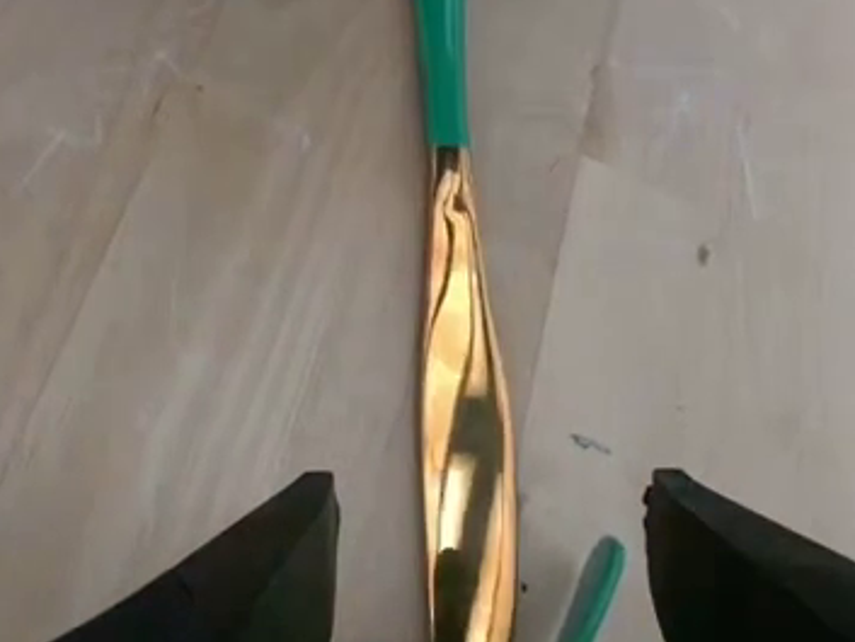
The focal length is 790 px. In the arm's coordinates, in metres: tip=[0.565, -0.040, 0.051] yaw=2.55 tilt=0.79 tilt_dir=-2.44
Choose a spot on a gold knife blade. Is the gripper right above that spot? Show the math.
Gold knife blade: pixel (454, 454)
Going straight down, the gripper lands at: (389, 562)
Error right in the image: about 0.012 m
Error up in the image: about 0.022 m
Image right, in the arm's axes = (cos(yaw), sin(yaw)) = (cos(2.55), sin(2.55)) = (-0.830, 0.558)
Image up, in the arm's axes = (-sin(yaw), cos(yaw)) = (-0.558, -0.830)
Move = error right * image right + error up * image up = 0.012 * (-0.830, 0.558) + 0.022 * (-0.558, -0.830) = (-0.022, -0.012) m
Goal = tip + move = (0.565, -0.040) + (-0.022, -0.012) = (0.543, -0.052) m
Distance to move = sqrt((-0.022)^2 + (-0.012)^2) = 0.025 m
Lined up (within 0.02 m)? 0.025 >= 0.02, so no
